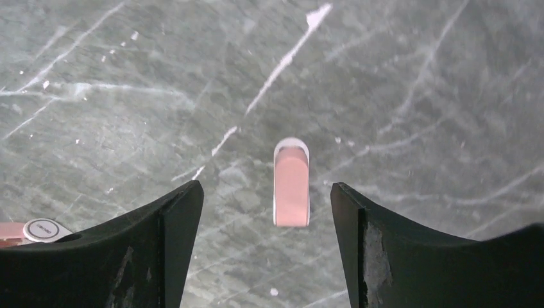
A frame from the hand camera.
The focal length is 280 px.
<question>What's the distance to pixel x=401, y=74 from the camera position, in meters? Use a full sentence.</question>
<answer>The estimated depth of pixel x=401, y=74 from the camera is 0.207 m.</answer>
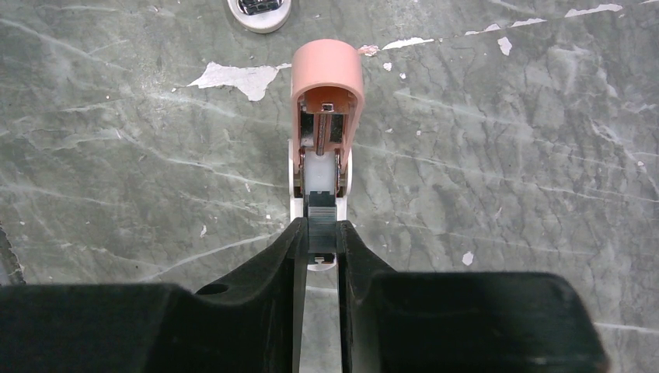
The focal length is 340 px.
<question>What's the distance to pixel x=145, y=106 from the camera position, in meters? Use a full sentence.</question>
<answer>The estimated depth of pixel x=145, y=106 from the camera is 0.154 m.</answer>
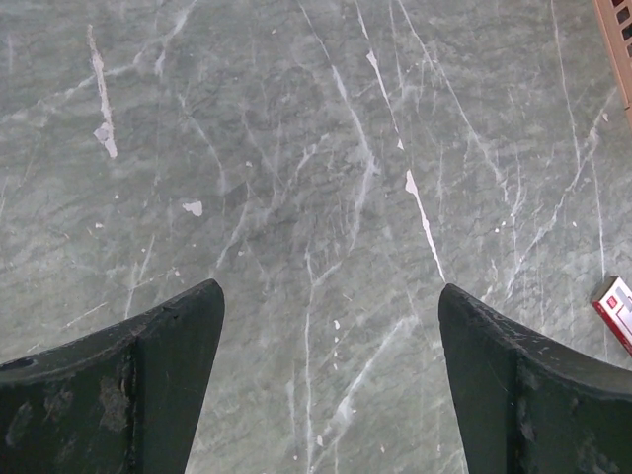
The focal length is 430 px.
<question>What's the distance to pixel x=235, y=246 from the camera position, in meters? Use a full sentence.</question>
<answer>The estimated depth of pixel x=235, y=246 from the camera is 0.318 m.</answer>
